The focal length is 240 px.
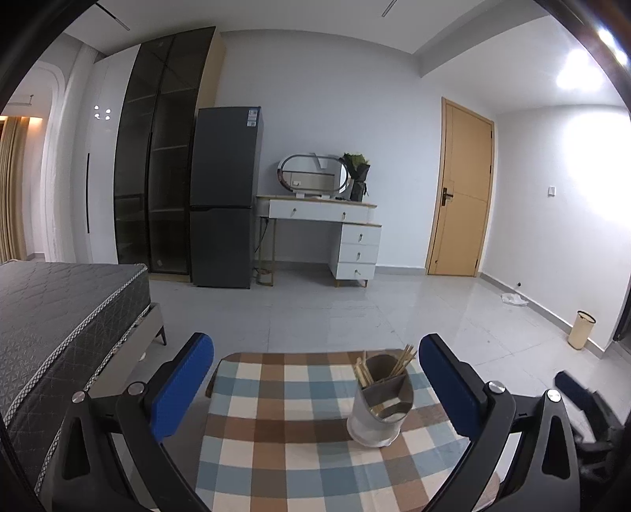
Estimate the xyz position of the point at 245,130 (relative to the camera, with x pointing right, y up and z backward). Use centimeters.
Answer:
(-49.3, 98.5, -148.4)

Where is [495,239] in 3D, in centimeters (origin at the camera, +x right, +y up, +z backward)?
(235.4, 37.8, -251.5)

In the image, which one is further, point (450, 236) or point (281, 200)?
point (450, 236)

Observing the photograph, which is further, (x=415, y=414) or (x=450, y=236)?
(x=450, y=236)

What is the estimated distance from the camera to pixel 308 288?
202.2 centimetres

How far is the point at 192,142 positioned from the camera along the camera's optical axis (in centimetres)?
149.2

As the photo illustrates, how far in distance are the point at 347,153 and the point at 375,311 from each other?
1.397 m

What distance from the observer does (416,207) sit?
7.888 feet

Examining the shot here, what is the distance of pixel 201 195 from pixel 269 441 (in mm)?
1652

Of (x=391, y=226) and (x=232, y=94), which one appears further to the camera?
(x=391, y=226)

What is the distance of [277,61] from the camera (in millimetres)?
1723

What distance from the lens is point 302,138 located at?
6.672ft

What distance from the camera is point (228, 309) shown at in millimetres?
1560

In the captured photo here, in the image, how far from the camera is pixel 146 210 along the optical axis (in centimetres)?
162.2

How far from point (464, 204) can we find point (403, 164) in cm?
97.0

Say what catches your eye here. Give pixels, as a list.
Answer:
- utensil holder (379,410)

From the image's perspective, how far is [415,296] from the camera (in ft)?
6.757

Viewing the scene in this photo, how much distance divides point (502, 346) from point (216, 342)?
1862 mm
